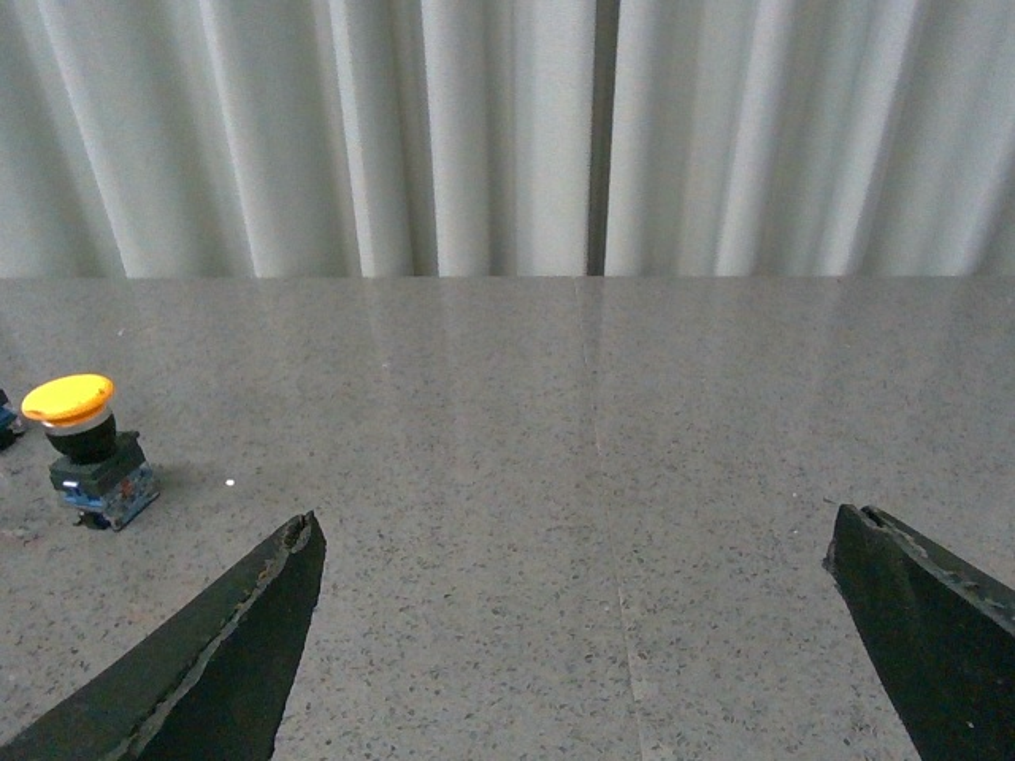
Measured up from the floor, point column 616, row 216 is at 0.06 meters.
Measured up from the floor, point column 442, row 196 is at 0.08 meters.
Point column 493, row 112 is 0.16 meters above the floor.
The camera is 0.23 meters above the floor.
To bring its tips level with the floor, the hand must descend 0.16 meters.
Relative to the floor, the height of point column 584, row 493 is 0.00 meters.
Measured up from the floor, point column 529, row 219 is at 0.05 meters.
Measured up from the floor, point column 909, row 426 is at 0.00 meters.
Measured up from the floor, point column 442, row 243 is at 0.03 meters.
